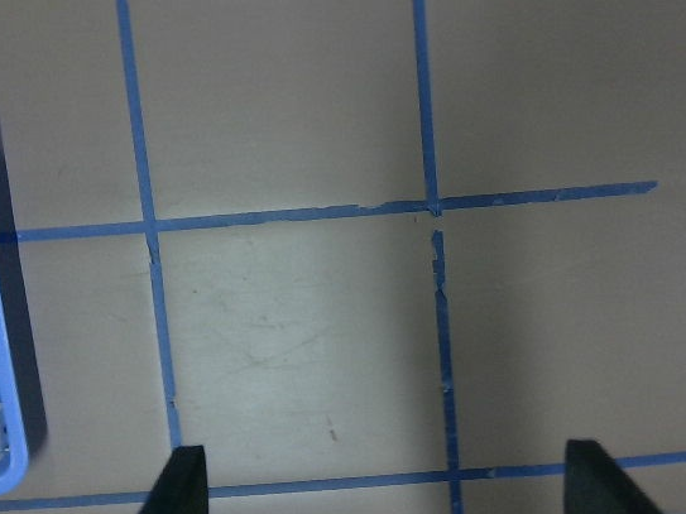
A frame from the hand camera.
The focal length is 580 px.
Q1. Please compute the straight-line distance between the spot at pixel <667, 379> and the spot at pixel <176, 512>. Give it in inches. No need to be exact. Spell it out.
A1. Twenty inches

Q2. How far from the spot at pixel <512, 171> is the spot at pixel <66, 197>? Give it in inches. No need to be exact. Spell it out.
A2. Fifteen inches

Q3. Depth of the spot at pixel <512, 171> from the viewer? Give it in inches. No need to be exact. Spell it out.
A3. Nineteen inches

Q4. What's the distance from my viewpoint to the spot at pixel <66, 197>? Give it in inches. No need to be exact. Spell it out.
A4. Nineteen inches

